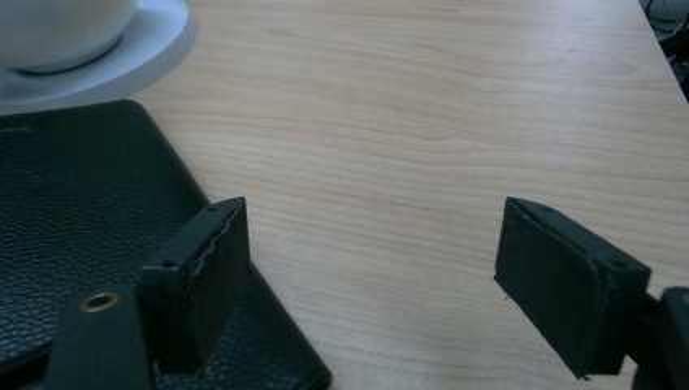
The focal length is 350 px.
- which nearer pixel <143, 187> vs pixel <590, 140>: pixel <143, 187>
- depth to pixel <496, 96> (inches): 8.4
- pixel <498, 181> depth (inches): 6.8
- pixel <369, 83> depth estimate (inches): 9.0
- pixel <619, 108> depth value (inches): 7.9
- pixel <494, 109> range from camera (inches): 8.1
